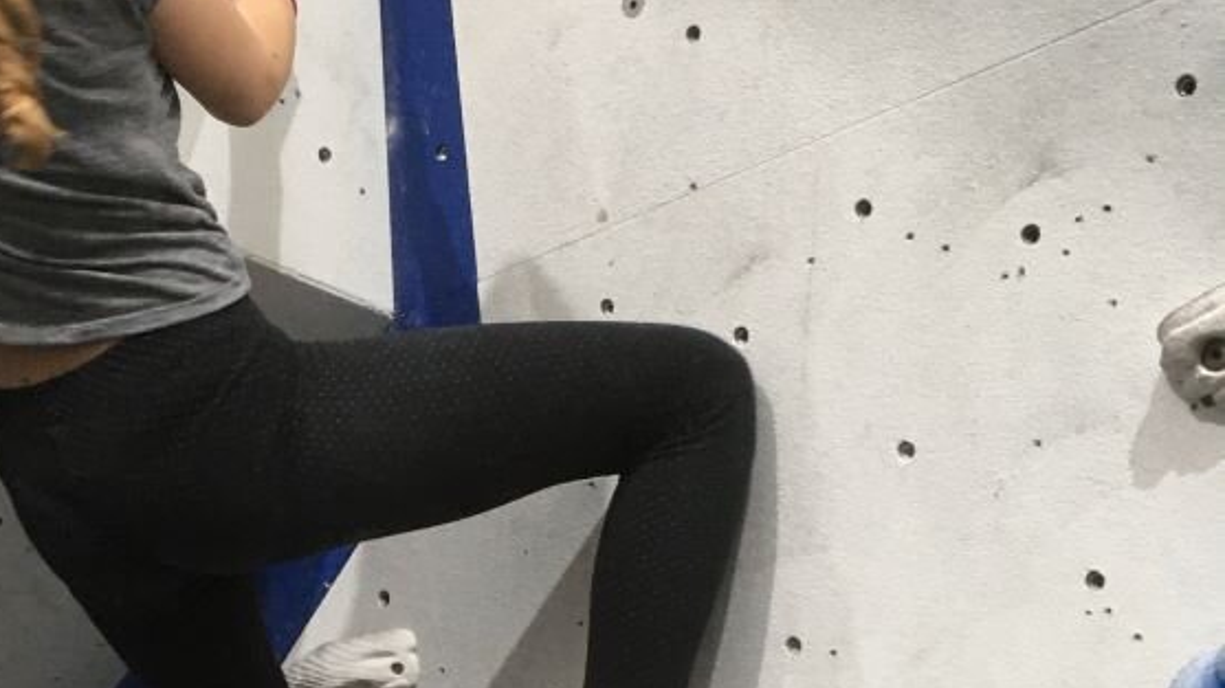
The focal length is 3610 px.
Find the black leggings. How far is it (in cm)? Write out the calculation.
Pixel: (357, 473)
Edges: (104, 636), (748, 394)
Size in the image = √((748 - 104)² + (636 - 394)²) = 688 px
Physical size ≈ 47.8 cm
Depth = focal length × physical size / size in the image = 3610 × 47.8 / 688 = 250.8 cm
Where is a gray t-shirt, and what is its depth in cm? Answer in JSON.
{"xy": [95, 102], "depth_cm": 238.1}
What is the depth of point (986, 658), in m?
2.411
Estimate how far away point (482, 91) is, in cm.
271.4
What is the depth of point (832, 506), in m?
2.493
